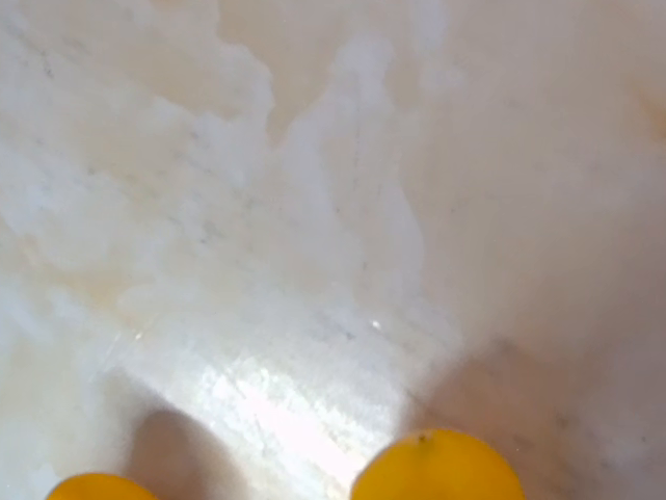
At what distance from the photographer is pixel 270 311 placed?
112mm

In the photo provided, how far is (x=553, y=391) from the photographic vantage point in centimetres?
9.8

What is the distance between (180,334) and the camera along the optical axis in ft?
0.390

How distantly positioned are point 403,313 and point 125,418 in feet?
0.171

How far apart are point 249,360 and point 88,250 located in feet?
0.105

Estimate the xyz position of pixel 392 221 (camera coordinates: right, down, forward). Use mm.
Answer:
(9, -4, 103)

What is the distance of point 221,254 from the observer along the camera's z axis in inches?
4.48

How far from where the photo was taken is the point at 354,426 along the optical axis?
0.362 ft

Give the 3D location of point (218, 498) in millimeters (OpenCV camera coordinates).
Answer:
(-17, 38, 121)

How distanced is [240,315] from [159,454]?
2.8 centimetres

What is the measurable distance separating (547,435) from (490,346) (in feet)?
0.047

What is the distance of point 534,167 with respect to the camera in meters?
0.094

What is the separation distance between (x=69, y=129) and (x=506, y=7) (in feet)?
0.236

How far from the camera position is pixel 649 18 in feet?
0.278

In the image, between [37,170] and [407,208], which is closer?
[407,208]

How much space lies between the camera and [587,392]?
0.316ft

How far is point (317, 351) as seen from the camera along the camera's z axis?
0.111m

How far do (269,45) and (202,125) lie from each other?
16mm

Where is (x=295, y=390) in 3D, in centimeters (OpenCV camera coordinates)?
(-0.5, 2.0, 11.3)
